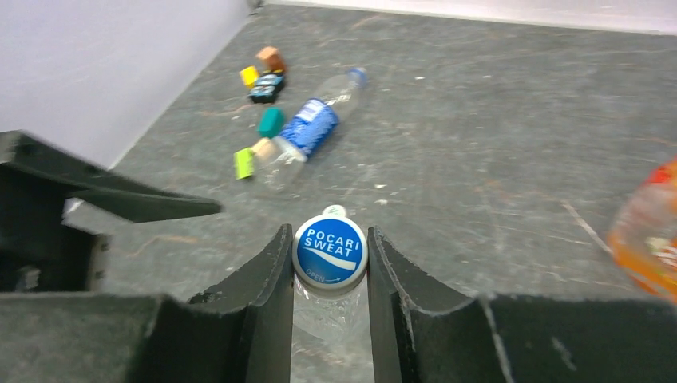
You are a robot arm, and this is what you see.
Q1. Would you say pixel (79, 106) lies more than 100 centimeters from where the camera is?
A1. nope

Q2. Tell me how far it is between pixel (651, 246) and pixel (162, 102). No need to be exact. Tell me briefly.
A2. The distance from pixel (651, 246) to pixel (162, 102) is 79 centimeters.

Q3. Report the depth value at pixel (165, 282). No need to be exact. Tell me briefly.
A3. The depth of pixel (165, 282) is 47 centimeters.

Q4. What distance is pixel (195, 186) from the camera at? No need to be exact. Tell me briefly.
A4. The picture puts pixel (195, 186) at a depth of 56 centimeters.

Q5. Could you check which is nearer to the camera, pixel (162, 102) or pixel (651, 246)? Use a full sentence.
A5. Weighing pixel (162, 102) against pixel (651, 246) for camera distance, the nearer is pixel (651, 246).

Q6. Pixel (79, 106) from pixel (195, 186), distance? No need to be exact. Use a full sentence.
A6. A straight line from pixel (79, 106) to pixel (195, 186) would be 31 centimeters long.

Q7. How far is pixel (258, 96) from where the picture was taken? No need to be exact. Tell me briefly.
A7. Pixel (258, 96) has a depth from the camera of 60 centimeters.

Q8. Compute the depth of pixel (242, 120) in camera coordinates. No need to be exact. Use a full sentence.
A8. Relative to the camera, pixel (242, 120) sits at a depth of 61 centimeters.

